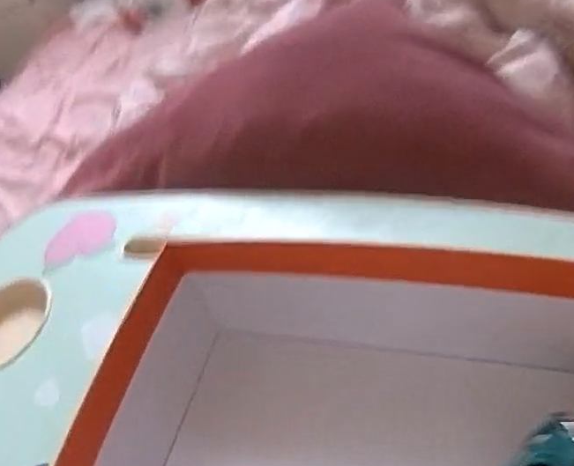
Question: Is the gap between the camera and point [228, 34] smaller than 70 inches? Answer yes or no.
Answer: Yes

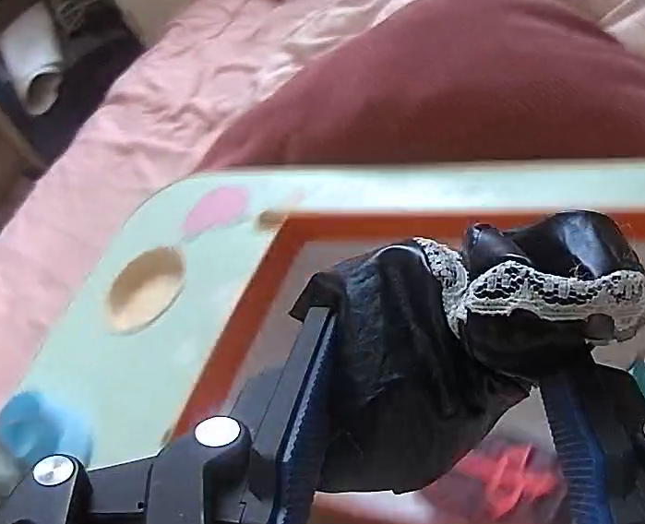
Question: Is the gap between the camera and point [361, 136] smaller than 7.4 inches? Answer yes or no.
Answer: No

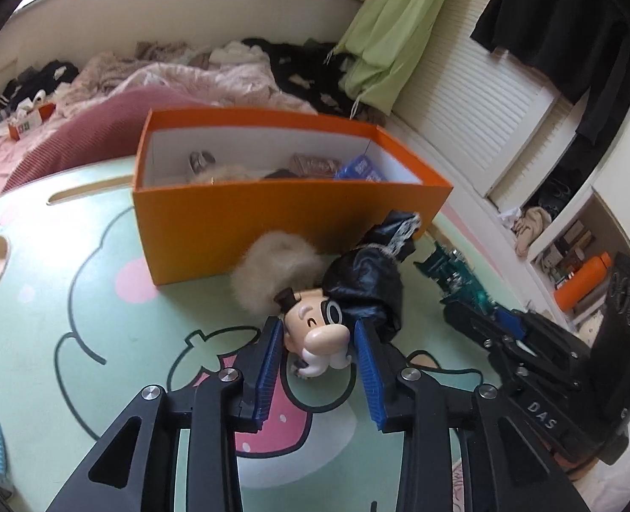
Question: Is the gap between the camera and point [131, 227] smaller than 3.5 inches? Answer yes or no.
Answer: No

